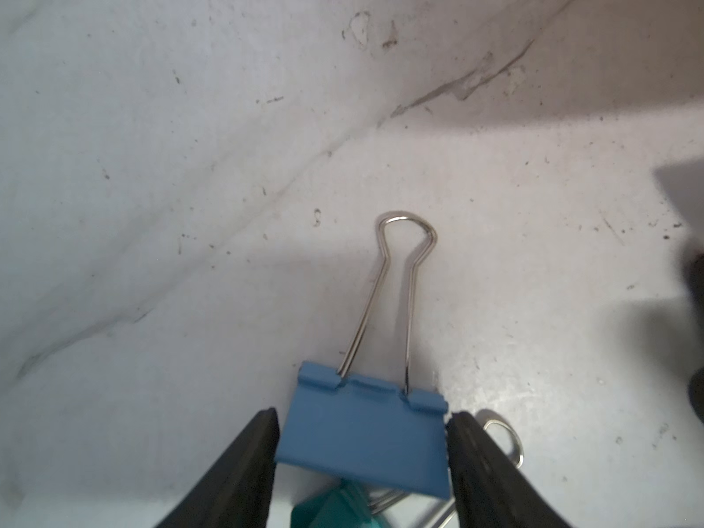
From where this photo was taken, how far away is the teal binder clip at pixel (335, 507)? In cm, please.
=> 9.7
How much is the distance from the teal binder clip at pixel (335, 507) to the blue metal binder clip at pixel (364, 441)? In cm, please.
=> 2.7
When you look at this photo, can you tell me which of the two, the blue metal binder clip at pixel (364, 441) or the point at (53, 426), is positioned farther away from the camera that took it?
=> point at (53, 426)
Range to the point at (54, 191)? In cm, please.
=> 10.7
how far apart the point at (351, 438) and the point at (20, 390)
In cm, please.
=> 11.7
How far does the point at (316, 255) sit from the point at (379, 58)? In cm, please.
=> 6.7
